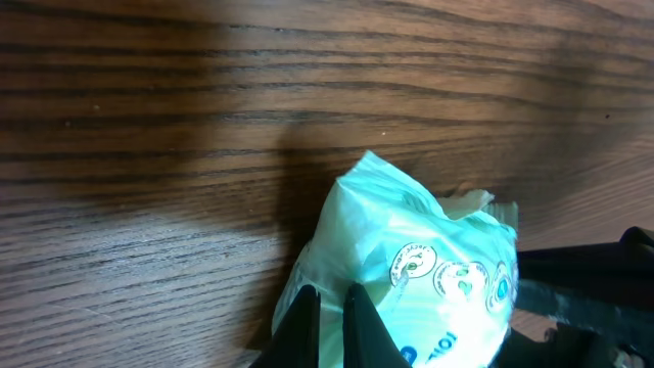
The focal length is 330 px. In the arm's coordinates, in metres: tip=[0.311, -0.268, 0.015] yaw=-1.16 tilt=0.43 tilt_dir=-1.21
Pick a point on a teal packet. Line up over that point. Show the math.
Teal packet: pixel (423, 249)
Spot straight below the gripper: (325, 302)
Offset right in the image ≈ 0.027 m
Offset up in the image ≈ 0.015 m
Image right, in the arm's axes = (cos(yaw), sin(yaw)) = (cos(-1.16), sin(-1.16)) = (0.399, -0.917)
Image up, in the arm's axes = (-sin(yaw), cos(yaw)) = (0.917, 0.399)
Move = offset right × image right + offset up × image up = 0.027 × (0.399, -0.917) + 0.015 × (0.917, 0.399) = (0.025, -0.019) m
Target = tip + move = (0.311, -0.268) + (0.025, -0.019) = (0.336, -0.287) m
Distance to move = √(0.025² + (-0.019)²) = 0.031 m
Lined up before moving (within 0.02 m)? 0.031 ≥ 0.02, so no
